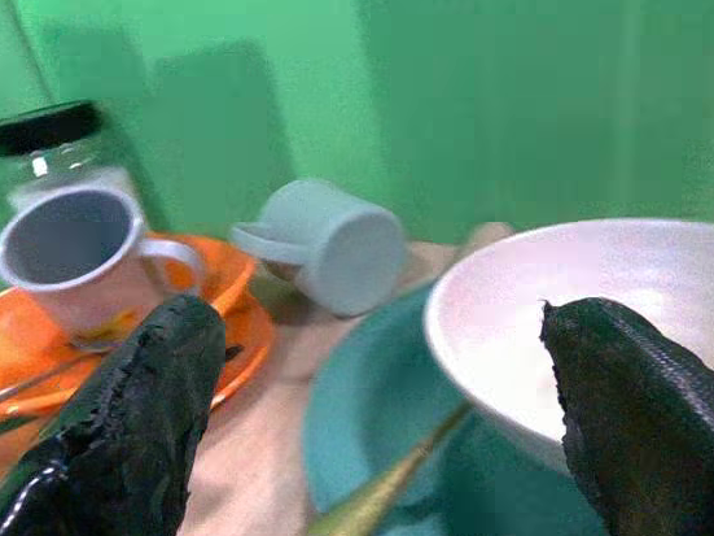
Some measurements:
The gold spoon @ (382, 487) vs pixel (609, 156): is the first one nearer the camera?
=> Yes.
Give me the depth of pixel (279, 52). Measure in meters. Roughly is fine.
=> I'd estimate 0.39 meters.
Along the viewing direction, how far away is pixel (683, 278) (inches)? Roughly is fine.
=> Maybe 9 inches.
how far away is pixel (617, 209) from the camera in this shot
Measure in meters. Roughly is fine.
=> Pixel (617, 209) sits about 0.34 meters away.
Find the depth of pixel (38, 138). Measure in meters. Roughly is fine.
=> Around 0.42 meters.
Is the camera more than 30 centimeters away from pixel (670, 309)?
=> No.
